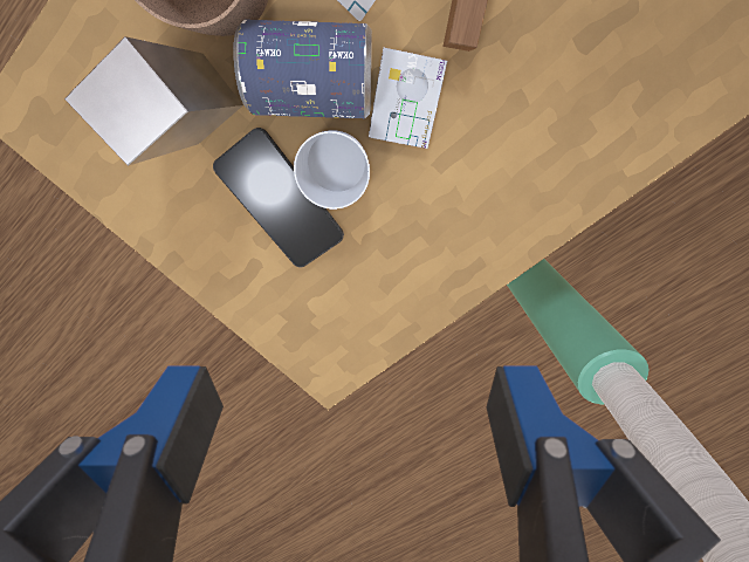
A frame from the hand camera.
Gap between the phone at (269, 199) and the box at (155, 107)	22 mm
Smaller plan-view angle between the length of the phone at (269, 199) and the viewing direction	35 degrees
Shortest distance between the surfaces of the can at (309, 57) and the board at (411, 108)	4 mm
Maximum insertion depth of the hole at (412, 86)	6 mm
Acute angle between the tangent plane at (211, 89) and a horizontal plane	90 degrees
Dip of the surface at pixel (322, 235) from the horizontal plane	0 degrees
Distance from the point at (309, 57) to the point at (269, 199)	157 mm
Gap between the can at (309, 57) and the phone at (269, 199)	23 mm
